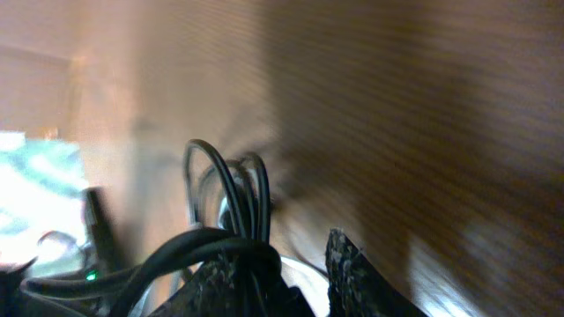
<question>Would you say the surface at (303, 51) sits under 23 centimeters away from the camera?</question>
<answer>yes</answer>
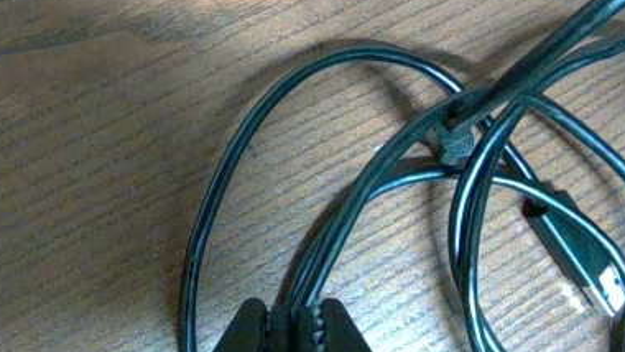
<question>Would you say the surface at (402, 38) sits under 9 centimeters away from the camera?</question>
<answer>no</answer>
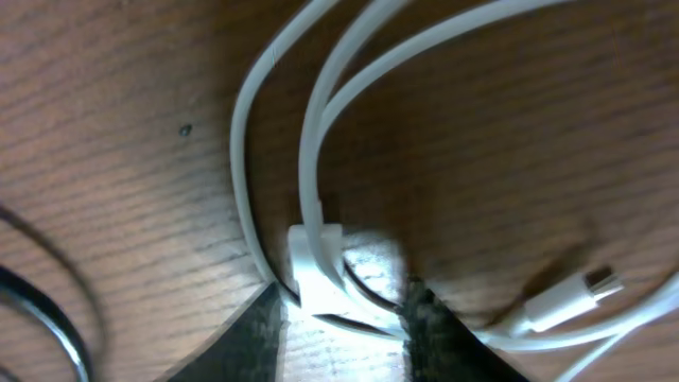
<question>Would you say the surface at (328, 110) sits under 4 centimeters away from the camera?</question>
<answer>no</answer>
